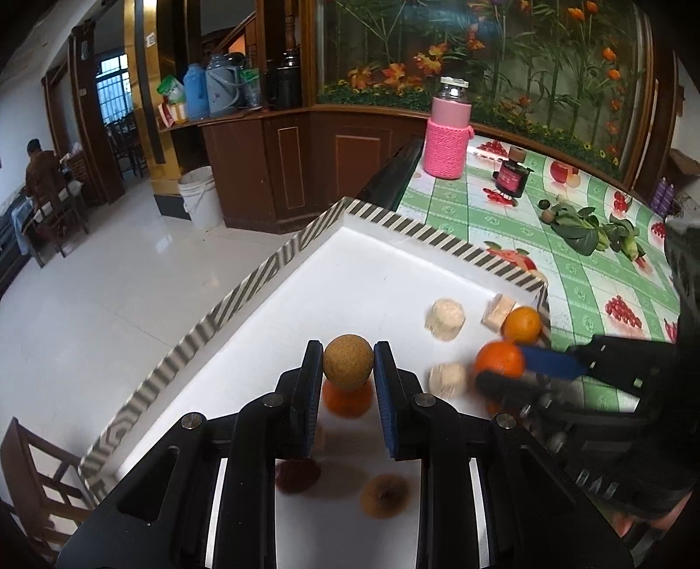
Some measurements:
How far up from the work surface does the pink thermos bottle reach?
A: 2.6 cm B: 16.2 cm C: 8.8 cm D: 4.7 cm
B

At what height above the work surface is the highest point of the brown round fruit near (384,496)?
2.5 cm.

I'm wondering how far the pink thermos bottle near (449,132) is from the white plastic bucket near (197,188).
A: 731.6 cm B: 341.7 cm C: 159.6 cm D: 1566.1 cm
C

